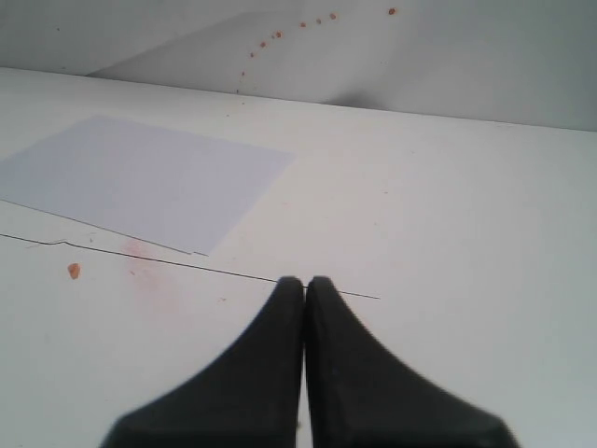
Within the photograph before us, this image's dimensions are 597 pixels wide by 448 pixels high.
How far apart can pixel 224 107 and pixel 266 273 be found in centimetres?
37.1

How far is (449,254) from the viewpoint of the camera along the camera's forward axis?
1.365 feet

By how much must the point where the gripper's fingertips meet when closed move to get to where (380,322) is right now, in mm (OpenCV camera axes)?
(61, 54, 228)

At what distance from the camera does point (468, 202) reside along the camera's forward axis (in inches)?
19.23

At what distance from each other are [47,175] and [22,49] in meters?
0.405

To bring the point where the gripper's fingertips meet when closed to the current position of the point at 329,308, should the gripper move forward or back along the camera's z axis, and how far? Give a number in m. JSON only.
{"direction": "back", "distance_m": 0.023}

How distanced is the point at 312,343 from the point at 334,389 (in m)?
0.027

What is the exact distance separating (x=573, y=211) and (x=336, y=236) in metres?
0.253

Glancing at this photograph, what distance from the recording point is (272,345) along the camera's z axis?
8.1 centimetres

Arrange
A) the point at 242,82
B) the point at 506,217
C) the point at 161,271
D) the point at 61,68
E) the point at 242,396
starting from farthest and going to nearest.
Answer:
the point at 61,68
the point at 242,82
the point at 506,217
the point at 161,271
the point at 242,396

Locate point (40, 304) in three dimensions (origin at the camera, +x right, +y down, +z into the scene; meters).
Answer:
(-0.196, 0.075, 0.354)

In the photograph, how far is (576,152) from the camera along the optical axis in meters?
0.592

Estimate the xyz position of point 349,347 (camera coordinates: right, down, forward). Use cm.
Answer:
(0.9, 2.5, 8.1)

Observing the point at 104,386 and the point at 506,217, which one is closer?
the point at 104,386

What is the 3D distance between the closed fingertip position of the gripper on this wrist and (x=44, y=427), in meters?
0.236

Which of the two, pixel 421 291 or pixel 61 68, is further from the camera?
pixel 61 68

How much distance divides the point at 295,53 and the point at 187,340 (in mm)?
475

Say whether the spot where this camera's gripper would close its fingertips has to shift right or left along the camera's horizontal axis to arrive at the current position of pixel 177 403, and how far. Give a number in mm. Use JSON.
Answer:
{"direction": "left", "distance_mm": 17}

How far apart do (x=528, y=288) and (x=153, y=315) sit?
0.988 ft

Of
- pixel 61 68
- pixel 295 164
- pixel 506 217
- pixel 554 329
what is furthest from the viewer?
pixel 61 68

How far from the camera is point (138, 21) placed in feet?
2.300

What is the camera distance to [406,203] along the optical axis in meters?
0.483

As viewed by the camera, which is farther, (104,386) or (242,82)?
(242,82)

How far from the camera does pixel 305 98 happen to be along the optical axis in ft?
2.337

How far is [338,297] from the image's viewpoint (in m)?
0.103

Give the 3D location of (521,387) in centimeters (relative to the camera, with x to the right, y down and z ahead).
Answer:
(14.7, 11.9, 30.5)

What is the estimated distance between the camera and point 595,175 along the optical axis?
544 mm
